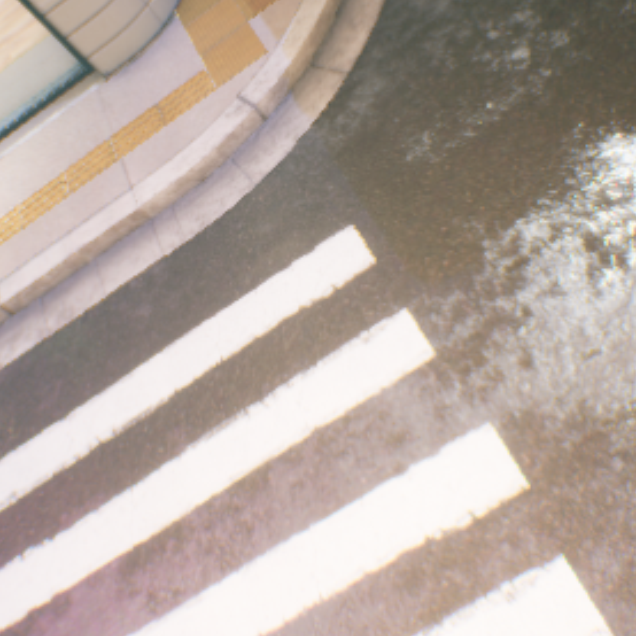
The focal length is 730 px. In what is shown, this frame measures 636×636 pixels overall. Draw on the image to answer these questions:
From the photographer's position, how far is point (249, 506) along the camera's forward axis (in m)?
4.32

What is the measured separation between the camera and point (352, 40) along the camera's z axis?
5.44 metres

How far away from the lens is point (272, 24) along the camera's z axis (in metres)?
5.62

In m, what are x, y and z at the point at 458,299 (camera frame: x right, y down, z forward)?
(0.77, -0.13, 4.27)

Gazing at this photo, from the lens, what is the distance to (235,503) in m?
4.36

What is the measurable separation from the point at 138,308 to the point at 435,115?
8.12ft

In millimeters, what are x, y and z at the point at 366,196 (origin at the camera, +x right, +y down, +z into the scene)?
(306, -820, 4814)

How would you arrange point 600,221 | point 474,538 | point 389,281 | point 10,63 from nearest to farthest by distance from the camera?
point 474,538, point 600,221, point 389,281, point 10,63

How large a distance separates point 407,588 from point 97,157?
157 inches

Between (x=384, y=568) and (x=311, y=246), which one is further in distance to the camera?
(x=311, y=246)

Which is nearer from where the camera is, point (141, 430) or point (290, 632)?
point (290, 632)

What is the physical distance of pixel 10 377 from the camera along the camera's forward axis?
554 cm

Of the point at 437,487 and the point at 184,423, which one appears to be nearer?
the point at 437,487

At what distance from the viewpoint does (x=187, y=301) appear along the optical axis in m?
5.10

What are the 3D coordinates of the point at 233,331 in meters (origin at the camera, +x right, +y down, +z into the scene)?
(-0.57, 0.06, 4.84)

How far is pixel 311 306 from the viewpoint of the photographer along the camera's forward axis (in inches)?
183

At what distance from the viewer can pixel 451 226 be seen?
447cm

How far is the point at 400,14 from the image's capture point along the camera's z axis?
5.35 meters

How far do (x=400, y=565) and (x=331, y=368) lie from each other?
1.10 m

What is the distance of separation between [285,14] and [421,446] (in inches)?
138

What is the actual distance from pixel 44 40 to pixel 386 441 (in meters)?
5.62

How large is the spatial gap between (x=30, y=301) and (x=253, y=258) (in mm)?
1992

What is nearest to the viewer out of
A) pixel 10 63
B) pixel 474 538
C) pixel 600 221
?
pixel 474 538
